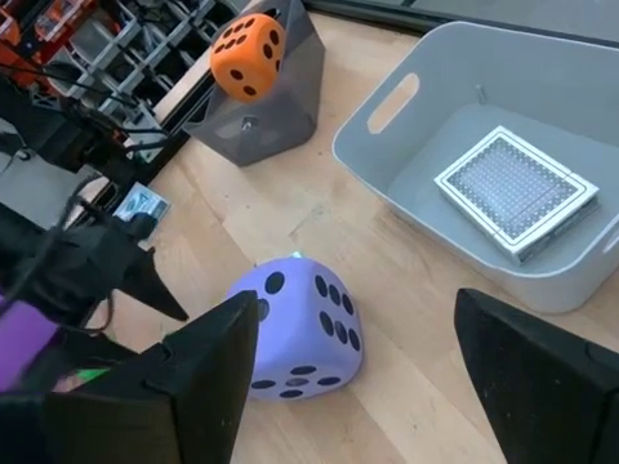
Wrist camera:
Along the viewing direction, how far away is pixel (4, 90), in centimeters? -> 48.5
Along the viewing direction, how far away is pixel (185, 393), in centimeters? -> 6.1
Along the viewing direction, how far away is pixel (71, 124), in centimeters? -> 52.8
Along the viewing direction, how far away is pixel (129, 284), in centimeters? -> 37.8
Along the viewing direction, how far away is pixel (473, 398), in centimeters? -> 25.7
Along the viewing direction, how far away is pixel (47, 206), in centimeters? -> 296.1
